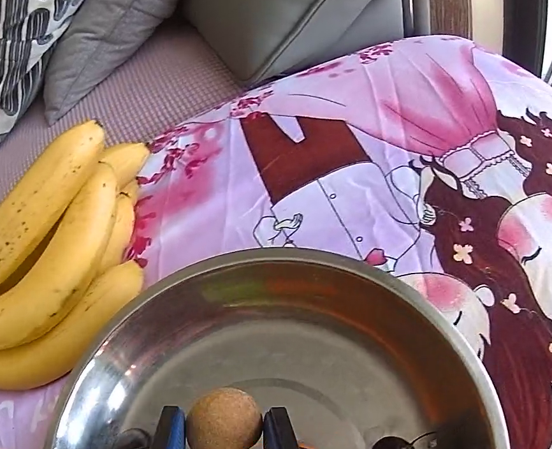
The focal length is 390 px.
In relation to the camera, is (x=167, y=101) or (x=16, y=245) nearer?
(x=16, y=245)

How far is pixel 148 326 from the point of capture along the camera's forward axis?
0.687 feet

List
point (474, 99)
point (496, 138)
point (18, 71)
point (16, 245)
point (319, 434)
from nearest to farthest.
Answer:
point (319, 434), point (16, 245), point (496, 138), point (474, 99), point (18, 71)

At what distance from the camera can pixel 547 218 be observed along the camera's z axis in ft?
0.691

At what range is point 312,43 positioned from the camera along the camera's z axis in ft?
1.262

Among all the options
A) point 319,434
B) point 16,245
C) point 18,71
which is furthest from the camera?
point 18,71

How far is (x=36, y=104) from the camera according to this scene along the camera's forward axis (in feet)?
1.643

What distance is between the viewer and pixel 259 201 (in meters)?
0.280

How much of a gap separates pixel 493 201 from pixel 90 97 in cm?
47.4

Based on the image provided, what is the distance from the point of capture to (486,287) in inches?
7.72

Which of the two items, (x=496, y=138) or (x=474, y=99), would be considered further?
(x=474, y=99)

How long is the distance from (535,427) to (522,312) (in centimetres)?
6.3

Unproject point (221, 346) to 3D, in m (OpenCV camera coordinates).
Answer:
(-0.031, 0.070, 0.215)

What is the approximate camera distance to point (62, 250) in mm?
219

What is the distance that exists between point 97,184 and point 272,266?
0.129 m

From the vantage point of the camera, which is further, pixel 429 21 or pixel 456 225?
pixel 429 21

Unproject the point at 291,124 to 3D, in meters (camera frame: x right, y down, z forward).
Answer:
(0.015, -0.086, 0.329)

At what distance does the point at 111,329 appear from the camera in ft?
0.661

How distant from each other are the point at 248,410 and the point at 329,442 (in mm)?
85

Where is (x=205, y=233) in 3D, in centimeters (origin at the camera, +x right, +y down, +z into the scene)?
(-5.0, 0.6, 27.5)

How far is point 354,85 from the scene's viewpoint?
1.128 feet

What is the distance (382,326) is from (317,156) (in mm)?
150

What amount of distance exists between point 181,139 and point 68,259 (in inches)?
7.01
